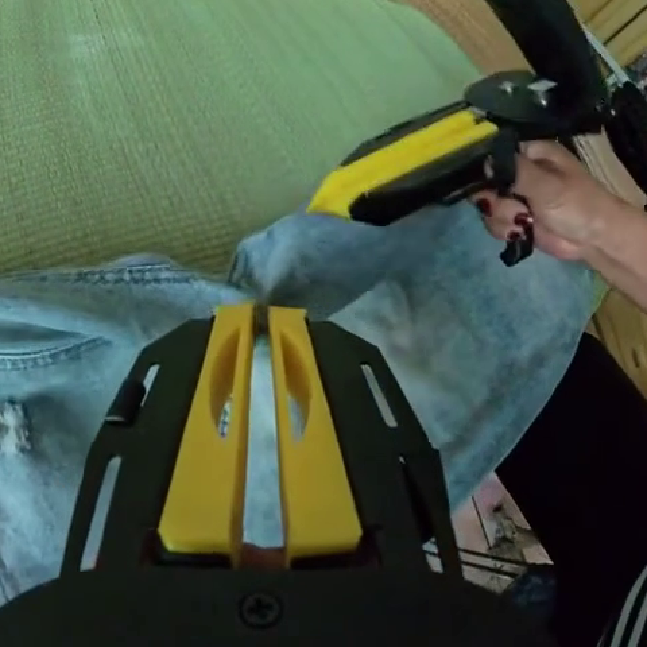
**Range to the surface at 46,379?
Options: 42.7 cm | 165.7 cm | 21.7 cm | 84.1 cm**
21.7 cm

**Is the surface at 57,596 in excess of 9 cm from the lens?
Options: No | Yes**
No

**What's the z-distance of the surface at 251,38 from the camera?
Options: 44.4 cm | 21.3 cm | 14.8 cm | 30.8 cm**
44.4 cm

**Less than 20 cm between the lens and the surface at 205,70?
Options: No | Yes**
No

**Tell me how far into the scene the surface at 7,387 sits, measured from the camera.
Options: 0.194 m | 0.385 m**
0.194 m

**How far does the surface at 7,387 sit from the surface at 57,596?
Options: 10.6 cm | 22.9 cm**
22.9 cm

